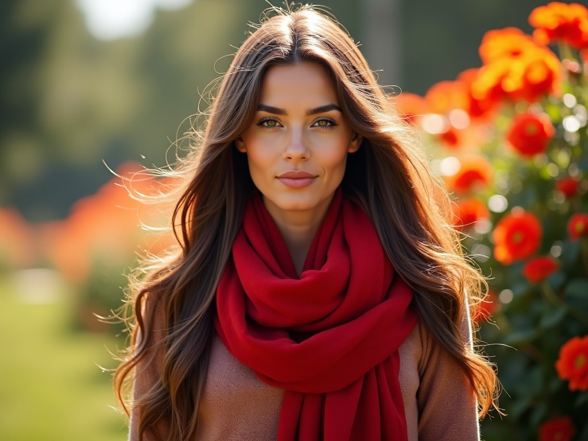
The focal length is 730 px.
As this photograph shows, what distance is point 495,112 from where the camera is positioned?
428 centimetres

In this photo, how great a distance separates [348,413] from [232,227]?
77 cm

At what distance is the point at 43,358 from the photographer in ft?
23.1

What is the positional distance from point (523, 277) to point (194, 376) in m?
1.78

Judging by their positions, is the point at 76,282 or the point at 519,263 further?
the point at 76,282

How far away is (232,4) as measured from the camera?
26984mm

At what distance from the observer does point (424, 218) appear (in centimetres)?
260

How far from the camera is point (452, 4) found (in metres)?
23.1

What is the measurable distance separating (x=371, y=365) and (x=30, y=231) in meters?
16.5

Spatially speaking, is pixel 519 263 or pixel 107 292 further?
pixel 107 292

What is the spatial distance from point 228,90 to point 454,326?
109 centimetres

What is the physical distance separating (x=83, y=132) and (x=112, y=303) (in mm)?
16347

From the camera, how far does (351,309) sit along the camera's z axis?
2.35m

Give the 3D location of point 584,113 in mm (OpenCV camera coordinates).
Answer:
(1428, -527, 3584)

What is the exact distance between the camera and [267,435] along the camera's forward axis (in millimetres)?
2336

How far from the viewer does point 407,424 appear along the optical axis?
2369 mm

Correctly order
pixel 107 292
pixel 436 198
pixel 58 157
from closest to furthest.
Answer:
1. pixel 436 198
2. pixel 107 292
3. pixel 58 157

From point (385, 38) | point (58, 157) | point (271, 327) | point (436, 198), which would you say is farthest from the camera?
point (58, 157)

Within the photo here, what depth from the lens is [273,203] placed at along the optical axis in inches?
102

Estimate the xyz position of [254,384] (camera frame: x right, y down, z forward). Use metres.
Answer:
(-0.13, 0.52, 2.33)

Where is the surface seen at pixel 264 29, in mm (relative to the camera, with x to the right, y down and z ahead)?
(-101, -649, 2477)

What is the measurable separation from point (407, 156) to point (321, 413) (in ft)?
3.03

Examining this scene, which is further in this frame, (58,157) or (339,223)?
(58,157)
